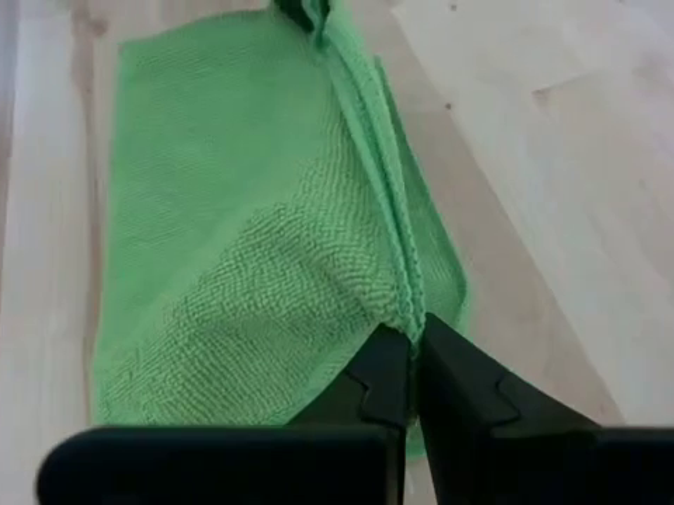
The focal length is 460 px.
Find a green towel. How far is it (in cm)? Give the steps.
Location: (278, 82)
Opposite edges: (108, 212), (435, 212)
Apparent size = 435 - 108 = 327 px
Real size ≈ 15.9 cm
Depth = focal length · real size / apparent size = 460 · 15.9 / 327 = 22.4 cm
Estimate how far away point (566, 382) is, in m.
0.174
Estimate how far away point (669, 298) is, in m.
0.186
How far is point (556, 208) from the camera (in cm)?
20.9
